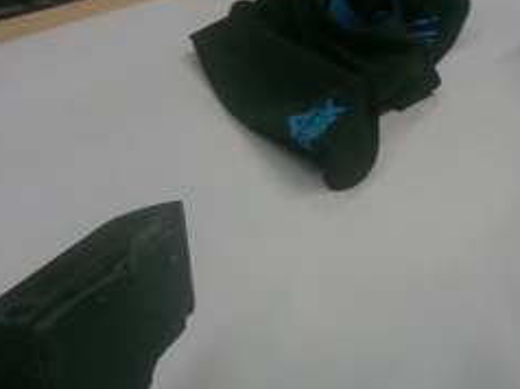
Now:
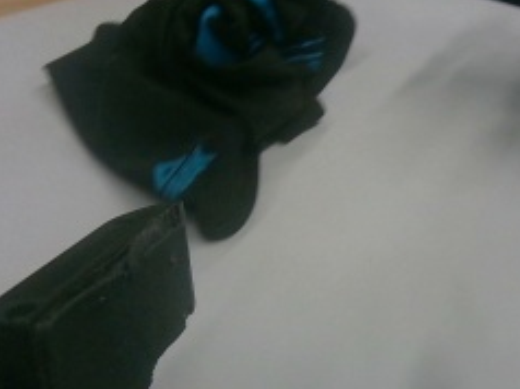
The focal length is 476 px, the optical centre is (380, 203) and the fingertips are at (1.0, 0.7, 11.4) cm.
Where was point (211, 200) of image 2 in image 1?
[342, 147]
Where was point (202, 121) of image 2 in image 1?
[332, 77]
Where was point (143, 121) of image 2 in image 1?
[278, 78]
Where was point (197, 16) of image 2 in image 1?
out of view
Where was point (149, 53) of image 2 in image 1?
[285, 18]
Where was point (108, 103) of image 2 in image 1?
[246, 63]
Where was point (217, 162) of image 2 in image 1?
[347, 115]
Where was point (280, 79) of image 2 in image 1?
[403, 46]
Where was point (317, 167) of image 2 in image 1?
[433, 132]
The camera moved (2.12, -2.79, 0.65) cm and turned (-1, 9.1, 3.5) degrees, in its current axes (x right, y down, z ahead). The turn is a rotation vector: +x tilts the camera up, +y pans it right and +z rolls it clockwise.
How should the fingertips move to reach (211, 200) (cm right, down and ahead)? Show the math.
In image 1: (342, 147)
Lens distortion: small
Without the rotation = (342, 147) rotated by (1, -9.1, -3.5) degrees = (260, 142)
Disparity in y = 142 − 200 = -58 px
Pixels from centre = 142 − 203 = -61 px
Depth = (focal length × move down − pixels from centre × move ahead) / disparity = (476 × (-2.79) − (-61) × 0.65) / (-58) = (-1328.04 − (-39.65)) / (-58) = -1288.39 / (-58) = 22.2 cm
Right of the camera = (x − centre x) × depth / focal length = (211 − 380) × 22.2 / 476 = -7.9 cm
Down from the camera = (y − centre y) × depth / focal length = (200 − 203) × 22.2 / 476 = -0.1 cm
From the fingertips = (right, down, depth) − fingertips = (-7.9, -0.1, 22.2) − (1.0, 0.7, 11.4) = (-8.9, -0.8, 10.8) cm
Between the fingers? no
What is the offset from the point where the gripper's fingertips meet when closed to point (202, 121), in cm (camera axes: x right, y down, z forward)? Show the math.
In image 1: (332, 77)
Lens distortion: small
Without the rotation = (332, 77) rotated by (1, -9.1, -3.5) degrees = (245, 70)
Disparity in y = 70 − 121 = -51 px
Pixels from centre = 70 − 203 = -133 px
Depth = (focal length × move down − pixels from centre × move ahead) / disparity = (476 × (-2.79) − (-133) × 0.65) / (-51) = (-1328.04 − (-86.45)) / (-51) = -1241.59 / (-51) = 24.3 cm
Right of the camera = (x − centre x) × depth / focal length = (202 − 380) × 24.3 / 476 = -9.1 cm
Down from the camera = (y − centre y) × depth / focal length = (121 − 203) × 24.3 / 476 = -4.2 cm
From the fingertips = (right, down, depth) − fingertips = (-9.1, -4.2, 24.3) − (1.0, 0.7, 11.4) = (-10.1, -4.9, 12.9) cm
Between the fingers? no
